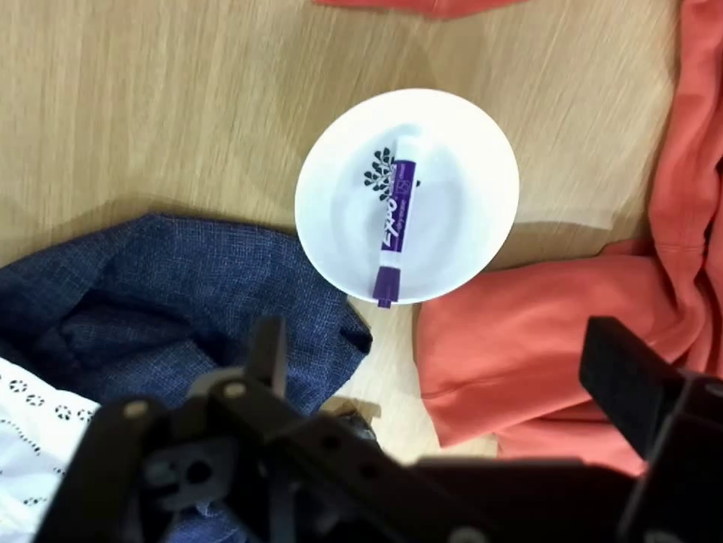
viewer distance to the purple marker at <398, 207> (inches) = 14.5
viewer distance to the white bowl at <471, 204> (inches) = 15.7
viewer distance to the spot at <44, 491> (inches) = 15.7
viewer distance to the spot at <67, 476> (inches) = 3.4
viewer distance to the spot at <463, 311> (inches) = 16.9
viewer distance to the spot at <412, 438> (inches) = 21.1
